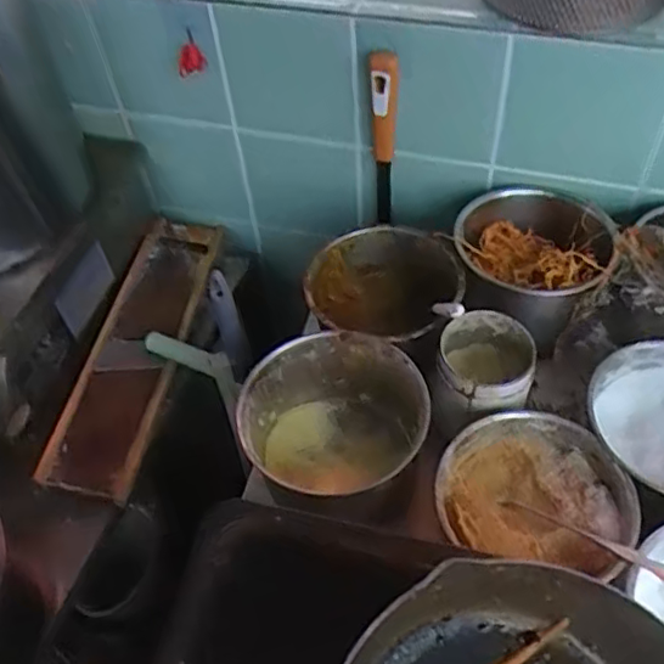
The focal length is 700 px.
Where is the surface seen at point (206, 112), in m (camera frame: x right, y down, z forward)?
(-0.135, -0.235, 0.754)

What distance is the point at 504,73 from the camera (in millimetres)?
582

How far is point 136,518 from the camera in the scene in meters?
0.897

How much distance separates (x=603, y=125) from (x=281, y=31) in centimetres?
32.4

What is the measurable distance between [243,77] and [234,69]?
2.8 centimetres

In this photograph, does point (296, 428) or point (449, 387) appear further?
point (296, 428)

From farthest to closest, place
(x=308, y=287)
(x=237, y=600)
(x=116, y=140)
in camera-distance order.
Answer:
(x=116, y=140), (x=308, y=287), (x=237, y=600)

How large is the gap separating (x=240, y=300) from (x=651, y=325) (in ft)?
1.790

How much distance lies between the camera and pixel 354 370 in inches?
25.42

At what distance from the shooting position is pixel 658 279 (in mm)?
600

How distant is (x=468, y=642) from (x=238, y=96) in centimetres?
68.2

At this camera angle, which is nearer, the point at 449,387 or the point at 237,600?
the point at 237,600

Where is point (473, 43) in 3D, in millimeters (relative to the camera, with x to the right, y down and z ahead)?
(119, -243, 591)

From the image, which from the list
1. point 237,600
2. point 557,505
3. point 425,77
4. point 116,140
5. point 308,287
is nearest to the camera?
point 237,600

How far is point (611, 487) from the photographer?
1.758ft

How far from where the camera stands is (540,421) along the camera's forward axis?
0.556 m

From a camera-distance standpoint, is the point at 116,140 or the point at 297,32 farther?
the point at 116,140

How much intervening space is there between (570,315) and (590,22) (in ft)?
0.807

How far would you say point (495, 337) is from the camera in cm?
61.1

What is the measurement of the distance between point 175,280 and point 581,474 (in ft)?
1.817

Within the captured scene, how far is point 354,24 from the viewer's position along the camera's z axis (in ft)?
1.895

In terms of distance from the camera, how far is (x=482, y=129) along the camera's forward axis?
0.647 m

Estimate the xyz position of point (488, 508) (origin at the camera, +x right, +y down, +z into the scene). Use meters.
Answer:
(0.122, 0.138, 0.548)
